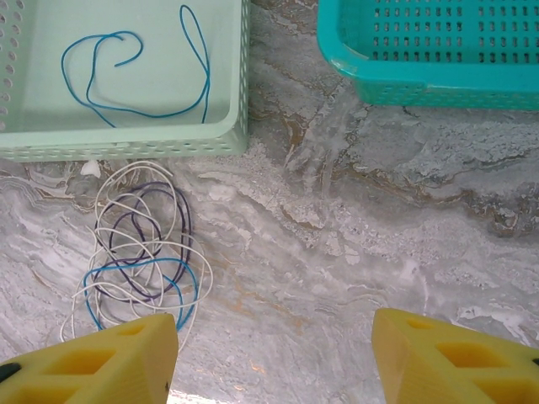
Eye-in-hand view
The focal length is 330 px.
Trimming one side off the image so that the light green basket at (81, 138) stays in, which side goes, the right or left?
Right

If you covered the half of the photo that does show the part of the light green basket at (81, 138), which half would stay visible, left or right?
Right

A person stands in front of the camera, facing it. Which of their hands, left or right, is nearer to the teal basket at (463, 54)?
Left

